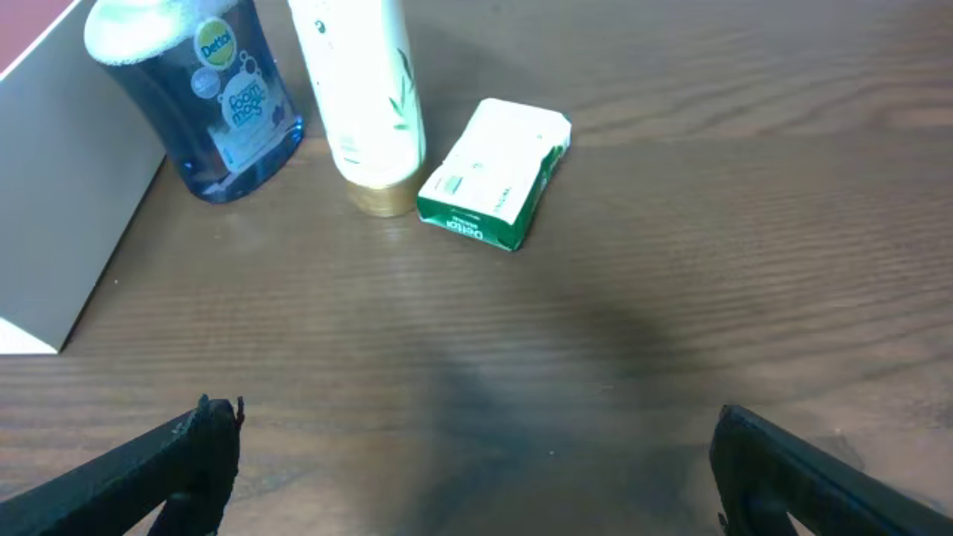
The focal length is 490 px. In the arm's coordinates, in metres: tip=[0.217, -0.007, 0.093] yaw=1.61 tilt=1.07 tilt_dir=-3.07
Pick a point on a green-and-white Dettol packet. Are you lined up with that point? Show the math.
Green-and-white Dettol packet: at (478, 198)
Spot straight below the gripper: (490, 530)
Offset right in the picture ≈ -0.003 m
Offset up in the picture ≈ 0.140 m
Picture right, in the arm's axes = (cos(yaw), sin(yaw)) = (cos(1.61), sin(1.61)) = (-0.039, 0.999)
Picture up, in the arm's axes = (-sin(yaw), cos(yaw)) = (-0.999, -0.039)
Move = offset right · picture right + offset up · picture up = -0.003 · (-0.039, 0.999) + 0.140 · (-0.999, -0.039) = (-0.140, -0.008) m
Goal = tip + move = (0.217, -0.007) + (-0.140, -0.008) = (0.077, -0.015) m
Distance to move = √((-0.140)² + (-0.008)²) = 0.140 m
Lined up (within 0.02 m)? 0.140 ≥ 0.02, so no
